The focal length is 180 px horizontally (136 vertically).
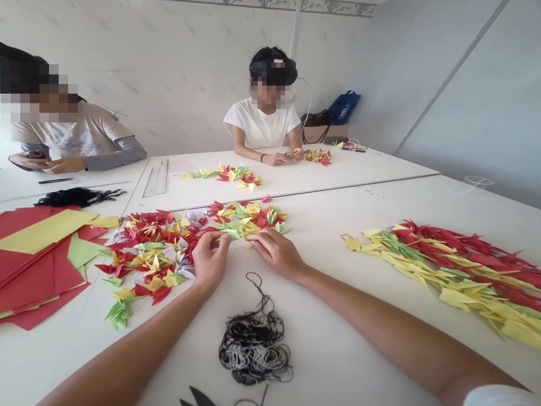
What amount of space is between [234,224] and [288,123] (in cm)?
91.3

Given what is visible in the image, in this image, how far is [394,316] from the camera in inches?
11.08

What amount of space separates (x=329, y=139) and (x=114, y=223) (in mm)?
1237

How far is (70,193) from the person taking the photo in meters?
0.527

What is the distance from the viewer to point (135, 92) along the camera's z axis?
4.614 feet

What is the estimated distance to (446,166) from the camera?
1156 mm

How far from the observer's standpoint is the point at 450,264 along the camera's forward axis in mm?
414

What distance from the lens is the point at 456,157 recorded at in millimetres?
1095

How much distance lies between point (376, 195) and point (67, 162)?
1169 millimetres

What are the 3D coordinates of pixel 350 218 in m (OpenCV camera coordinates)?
(0.238, 0.063, 0.567)

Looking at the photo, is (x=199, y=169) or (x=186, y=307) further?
(x=199, y=169)

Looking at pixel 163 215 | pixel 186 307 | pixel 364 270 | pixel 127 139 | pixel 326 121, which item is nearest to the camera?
pixel 186 307

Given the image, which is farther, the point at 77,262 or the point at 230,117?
the point at 230,117

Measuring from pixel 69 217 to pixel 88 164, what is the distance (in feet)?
1.377

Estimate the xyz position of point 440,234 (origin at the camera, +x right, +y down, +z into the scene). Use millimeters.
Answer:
(424, 104, 492)

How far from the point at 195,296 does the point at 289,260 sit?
0.170 meters

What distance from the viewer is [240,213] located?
1.664 ft

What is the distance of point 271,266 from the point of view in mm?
336

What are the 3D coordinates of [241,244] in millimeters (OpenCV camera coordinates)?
(-70, 132, 419)

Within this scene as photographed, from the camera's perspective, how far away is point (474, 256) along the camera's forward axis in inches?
17.26

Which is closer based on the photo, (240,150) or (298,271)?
(298,271)

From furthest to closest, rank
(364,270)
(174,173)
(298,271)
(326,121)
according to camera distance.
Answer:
(326,121), (174,173), (364,270), (298,271)

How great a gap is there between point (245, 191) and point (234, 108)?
2.155ft
